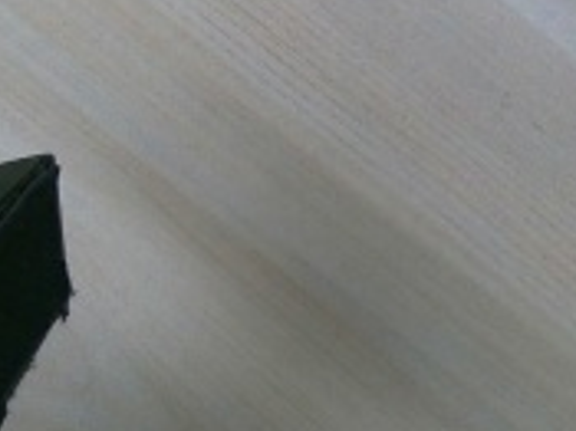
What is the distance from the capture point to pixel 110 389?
0.544 ft

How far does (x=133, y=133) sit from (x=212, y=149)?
18mm

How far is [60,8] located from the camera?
6.22 inches

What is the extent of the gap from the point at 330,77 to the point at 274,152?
0.022 meters

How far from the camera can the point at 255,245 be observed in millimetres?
164

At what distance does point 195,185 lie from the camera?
0.163 metres

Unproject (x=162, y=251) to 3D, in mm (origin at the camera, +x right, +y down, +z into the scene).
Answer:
(-28, 8, 164)

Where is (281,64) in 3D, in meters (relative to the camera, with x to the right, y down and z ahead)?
(-0.001, -0.035, 0.161)

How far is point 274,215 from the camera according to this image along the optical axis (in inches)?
6.46

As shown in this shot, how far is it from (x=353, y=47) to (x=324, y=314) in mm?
61

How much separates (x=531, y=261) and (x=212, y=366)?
7.7 centimetres

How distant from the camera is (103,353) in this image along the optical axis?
0.165 meters

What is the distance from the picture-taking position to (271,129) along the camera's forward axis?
16.2 cm

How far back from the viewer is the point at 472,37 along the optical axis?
163mm

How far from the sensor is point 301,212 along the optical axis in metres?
0.164

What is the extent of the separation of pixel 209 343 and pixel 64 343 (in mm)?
32

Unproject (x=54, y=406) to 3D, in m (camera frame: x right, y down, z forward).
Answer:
(-0.052, 0.043, 0.166)

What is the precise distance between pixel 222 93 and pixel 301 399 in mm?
72
